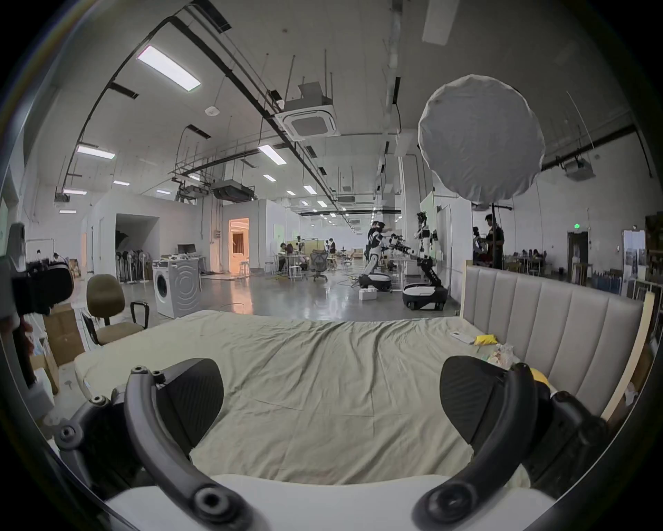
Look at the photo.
How far is the point at column 348, row 376 away from the point at column 221, row 112?
A: 160.6 feet B: 44.1 feet C: 23.1 feet D: 84.1 feet
C
I want to know how far the point at column 207, row 213 is from the camera.
A: 22.6 feet B: 10.8 feet C: 5.2 feet
A
What depth does the camera see the point at column 348, row 376 at?
A: 0.5 feet B: 0.8 feet C: 1.3 feet D: 2.1 feet
D
Which has the larger distance to the camera, the point at column 221, row 112 or the point at column 259, row 253?
A: the point at column 221, row 112 B: the point at column 259, row 253
B
